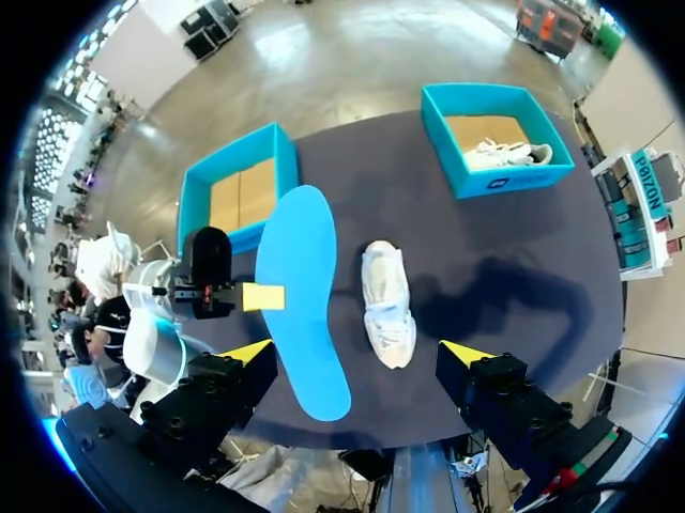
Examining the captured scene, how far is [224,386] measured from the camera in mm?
59

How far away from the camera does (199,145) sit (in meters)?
1.84

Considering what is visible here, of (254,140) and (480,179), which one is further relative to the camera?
(254,140)

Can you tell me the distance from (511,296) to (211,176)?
3.255 feet

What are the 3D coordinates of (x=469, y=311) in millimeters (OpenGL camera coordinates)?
(272, -119, -494)

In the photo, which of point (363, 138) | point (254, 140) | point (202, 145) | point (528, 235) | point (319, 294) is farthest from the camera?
point (202, 145)

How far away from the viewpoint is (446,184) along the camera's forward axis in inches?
21.33

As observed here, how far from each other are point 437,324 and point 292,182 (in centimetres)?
51.8

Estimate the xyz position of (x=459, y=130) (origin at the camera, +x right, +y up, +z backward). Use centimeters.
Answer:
(30.7, 39.8, -54.5)

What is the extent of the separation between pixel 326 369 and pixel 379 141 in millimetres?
608

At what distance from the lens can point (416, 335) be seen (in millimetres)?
510

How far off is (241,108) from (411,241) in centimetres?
249.4

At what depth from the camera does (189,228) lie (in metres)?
0.56

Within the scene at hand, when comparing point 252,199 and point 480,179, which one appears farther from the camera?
point 252,199

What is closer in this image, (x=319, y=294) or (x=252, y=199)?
(x=319, y=294)

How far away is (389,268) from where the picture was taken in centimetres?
44.6

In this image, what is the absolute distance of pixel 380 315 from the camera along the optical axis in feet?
1.33

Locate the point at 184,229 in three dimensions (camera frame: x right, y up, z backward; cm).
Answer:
(-52.6, 10.2, -53.2)

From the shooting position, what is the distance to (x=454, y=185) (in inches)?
20.03

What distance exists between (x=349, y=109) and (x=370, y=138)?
4.245 ft

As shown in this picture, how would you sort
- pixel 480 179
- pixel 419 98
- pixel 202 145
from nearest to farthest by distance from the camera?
pixel 480 179 < pixel 419 98 < pixel 202 145

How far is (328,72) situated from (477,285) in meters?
2.38

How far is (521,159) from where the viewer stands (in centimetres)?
40.5
